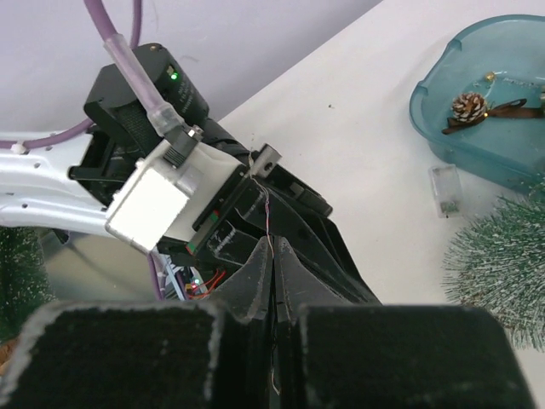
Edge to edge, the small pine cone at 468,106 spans 46 mm.
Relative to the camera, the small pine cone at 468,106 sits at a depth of 487 mm.
